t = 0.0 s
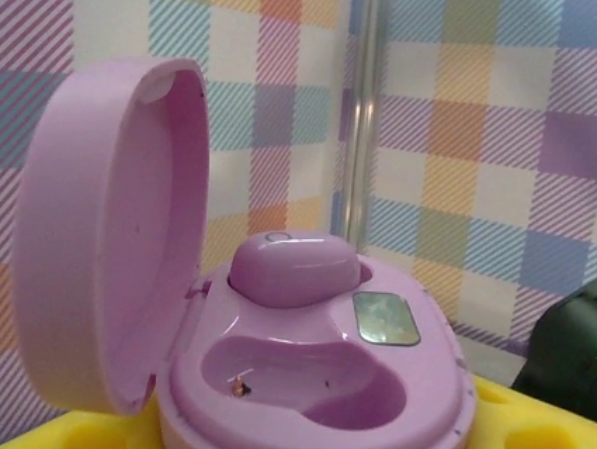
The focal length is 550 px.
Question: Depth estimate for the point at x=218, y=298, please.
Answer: 83 mm

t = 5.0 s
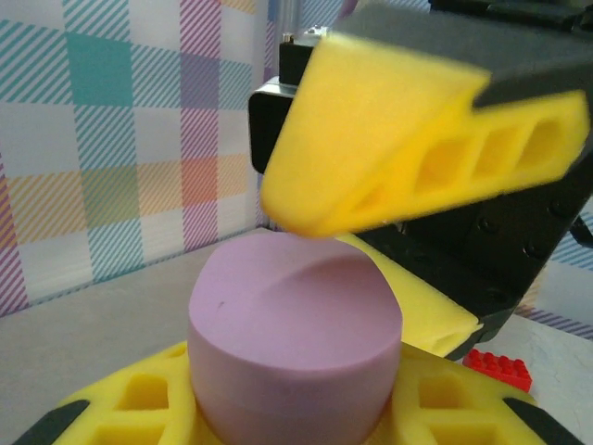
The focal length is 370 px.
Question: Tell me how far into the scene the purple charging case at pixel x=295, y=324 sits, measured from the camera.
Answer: 58 mm

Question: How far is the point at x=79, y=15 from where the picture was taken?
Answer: 459 mm

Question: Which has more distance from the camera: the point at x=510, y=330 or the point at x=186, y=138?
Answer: the point at x=186, y=138

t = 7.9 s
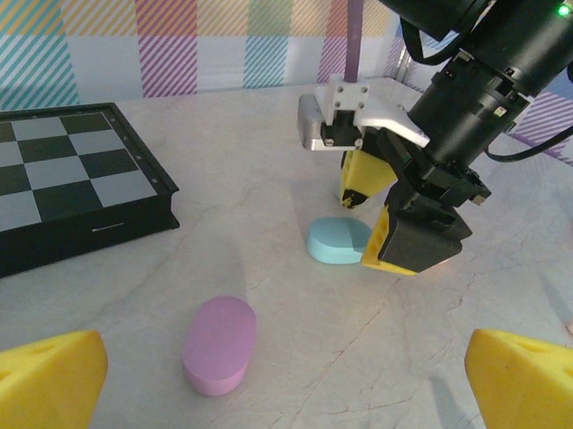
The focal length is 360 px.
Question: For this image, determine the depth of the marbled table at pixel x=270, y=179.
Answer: 402 mm

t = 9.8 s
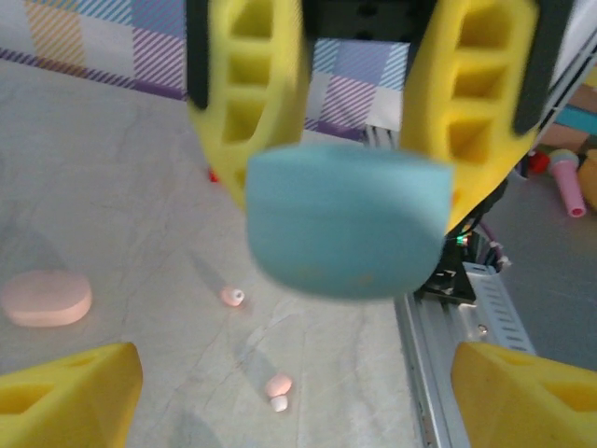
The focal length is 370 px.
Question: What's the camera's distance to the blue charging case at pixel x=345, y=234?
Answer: 57 mm

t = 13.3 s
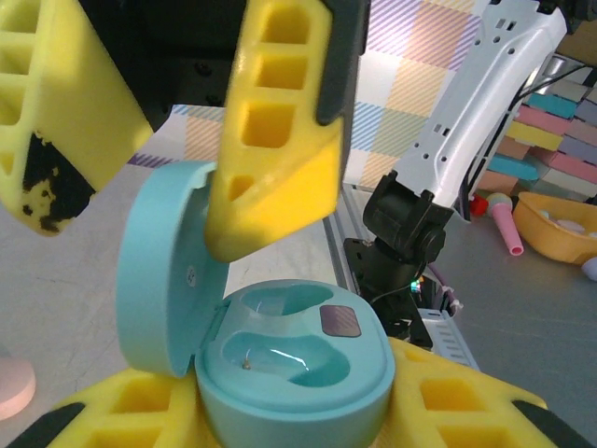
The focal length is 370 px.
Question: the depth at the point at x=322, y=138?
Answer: 73 mm

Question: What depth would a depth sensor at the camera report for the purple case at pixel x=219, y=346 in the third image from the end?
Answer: 208 mm

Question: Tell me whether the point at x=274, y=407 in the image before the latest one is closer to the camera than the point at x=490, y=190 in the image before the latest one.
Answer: no

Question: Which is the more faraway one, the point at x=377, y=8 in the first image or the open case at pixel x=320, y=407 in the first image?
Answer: the point at x=377, y=8 in the first image

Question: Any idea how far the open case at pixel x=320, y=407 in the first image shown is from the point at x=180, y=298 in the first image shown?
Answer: 31 mm

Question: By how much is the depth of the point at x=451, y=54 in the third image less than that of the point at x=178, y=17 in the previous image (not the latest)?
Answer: 374 mm

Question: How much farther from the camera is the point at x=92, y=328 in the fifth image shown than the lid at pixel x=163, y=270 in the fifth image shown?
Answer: 280 mm

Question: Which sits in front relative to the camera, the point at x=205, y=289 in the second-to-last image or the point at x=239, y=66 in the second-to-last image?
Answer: the point at x=239, y=66 in the second-to-last image

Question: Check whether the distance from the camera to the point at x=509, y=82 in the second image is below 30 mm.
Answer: no

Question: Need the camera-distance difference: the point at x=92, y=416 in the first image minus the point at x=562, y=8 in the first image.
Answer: -669 mm

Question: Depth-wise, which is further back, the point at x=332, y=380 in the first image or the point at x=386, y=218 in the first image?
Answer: the point at x=386, y=218 in the first image

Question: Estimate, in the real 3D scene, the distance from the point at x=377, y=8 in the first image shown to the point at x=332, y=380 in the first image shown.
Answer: 902 mm

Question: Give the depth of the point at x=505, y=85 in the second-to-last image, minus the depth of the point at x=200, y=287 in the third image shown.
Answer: -190 mm

